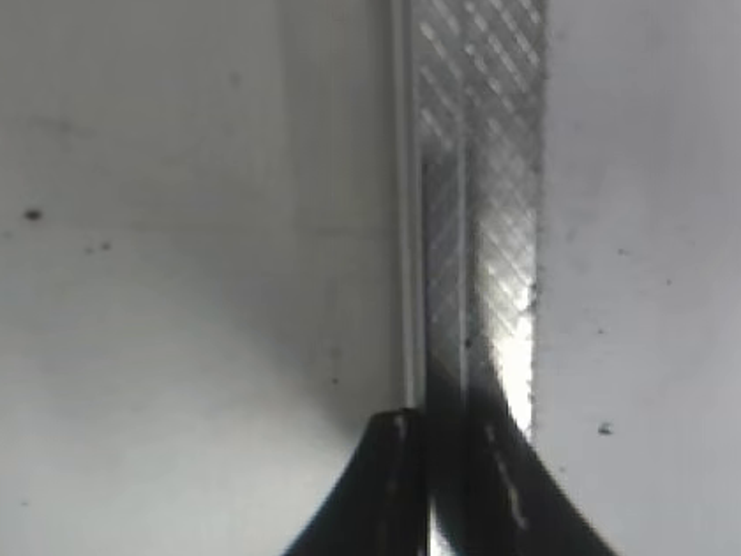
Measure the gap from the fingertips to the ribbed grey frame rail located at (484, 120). Roughly 2.1 in
